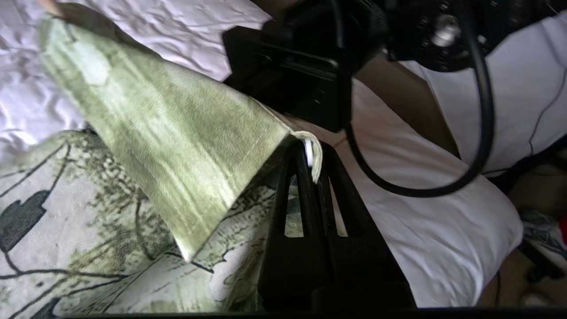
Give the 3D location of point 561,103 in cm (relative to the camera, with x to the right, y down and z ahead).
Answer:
(75.2, -16.9, 77.2)

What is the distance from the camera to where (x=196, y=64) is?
56.5 centimetres

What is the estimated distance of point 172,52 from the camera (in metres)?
0.571

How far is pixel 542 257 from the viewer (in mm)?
1036

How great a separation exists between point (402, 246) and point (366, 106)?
0.277m

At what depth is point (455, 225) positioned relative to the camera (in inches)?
17.47

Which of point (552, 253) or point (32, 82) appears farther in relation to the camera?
point (552, 253)

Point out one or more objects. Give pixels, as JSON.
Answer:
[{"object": "shirt", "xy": [177, 146]}]

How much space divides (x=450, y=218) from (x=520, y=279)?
937mm

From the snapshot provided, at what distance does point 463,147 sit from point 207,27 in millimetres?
861

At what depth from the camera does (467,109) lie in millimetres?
892

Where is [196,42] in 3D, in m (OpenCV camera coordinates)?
(-0.178, -0.254, 0.594)

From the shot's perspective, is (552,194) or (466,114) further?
(552,194)

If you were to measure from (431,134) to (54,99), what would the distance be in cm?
100.5

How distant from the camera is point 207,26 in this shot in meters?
0.625

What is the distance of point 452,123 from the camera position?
0.954 m

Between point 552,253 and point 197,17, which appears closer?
point 197,17

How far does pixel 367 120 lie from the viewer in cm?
54.0
